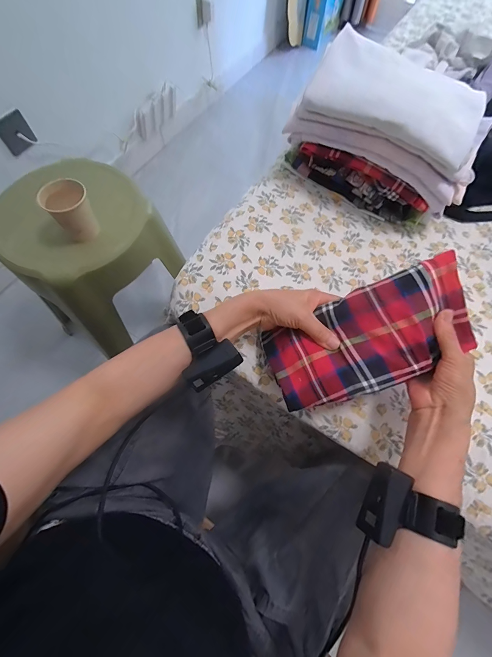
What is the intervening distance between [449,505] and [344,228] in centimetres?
43.6

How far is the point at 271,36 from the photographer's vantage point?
1.629 meters

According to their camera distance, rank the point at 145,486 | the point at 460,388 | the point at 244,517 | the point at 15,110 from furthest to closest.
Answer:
the point at 15,110 > the point at 244,517 > the point at 145,486 > the point at 460,388

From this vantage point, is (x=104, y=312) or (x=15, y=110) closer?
(x=104, y=312)

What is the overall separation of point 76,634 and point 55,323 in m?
0.793

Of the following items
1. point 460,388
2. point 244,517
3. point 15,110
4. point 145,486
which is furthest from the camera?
point 15,110

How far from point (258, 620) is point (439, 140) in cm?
68.8

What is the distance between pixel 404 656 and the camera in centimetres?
23.3

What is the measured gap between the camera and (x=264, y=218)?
0.523m

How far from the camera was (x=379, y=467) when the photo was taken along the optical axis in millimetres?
290

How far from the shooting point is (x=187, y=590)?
0.397 m

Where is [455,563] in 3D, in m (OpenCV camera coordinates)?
(0.194, 0.217, 0.267)

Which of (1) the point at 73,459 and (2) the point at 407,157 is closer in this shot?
(1) the point at 73,459

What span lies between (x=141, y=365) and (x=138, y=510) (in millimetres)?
234

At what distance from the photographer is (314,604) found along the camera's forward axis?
372 millimetres

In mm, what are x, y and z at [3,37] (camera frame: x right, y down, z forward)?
(-485, -581, 577)

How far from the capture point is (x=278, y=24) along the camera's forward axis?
5.252 ft

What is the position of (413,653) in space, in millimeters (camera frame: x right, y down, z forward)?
(135, 263, 233)

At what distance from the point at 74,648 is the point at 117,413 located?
0.948 ft

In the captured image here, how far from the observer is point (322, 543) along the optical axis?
39.0 cm

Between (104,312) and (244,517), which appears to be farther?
(104,312)

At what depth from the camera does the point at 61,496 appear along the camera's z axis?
41.3cm

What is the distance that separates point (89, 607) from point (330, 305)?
488mm
